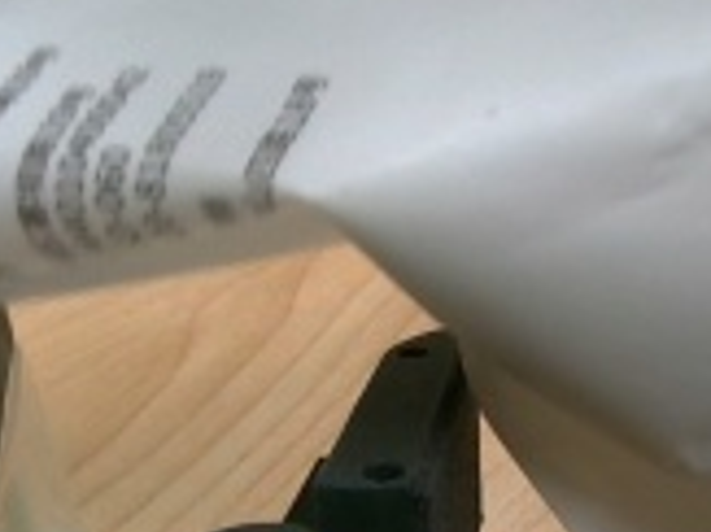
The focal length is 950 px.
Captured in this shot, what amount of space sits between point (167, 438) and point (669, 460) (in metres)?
0.17

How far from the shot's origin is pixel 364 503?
7.4 centimetres

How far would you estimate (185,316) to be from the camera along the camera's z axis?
0.27 m

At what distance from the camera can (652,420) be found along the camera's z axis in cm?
6.9

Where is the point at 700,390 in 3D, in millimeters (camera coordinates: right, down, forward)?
(26, 9, 67)

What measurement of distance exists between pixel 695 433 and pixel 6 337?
0.324ft

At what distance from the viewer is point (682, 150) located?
0.200 feet

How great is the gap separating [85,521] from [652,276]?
16.9 cm

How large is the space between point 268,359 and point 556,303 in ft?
0.62

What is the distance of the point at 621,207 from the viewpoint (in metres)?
0.06

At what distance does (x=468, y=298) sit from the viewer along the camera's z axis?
0.07 meters

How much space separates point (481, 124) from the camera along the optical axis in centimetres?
6.2

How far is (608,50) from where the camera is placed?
6.3cm

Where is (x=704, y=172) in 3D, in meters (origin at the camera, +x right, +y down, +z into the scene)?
(0.023, -0.006, 0.061)

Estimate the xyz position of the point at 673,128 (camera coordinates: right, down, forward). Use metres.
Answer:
(0.021, -0.009, 0.060)

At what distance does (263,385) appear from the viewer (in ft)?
0.79
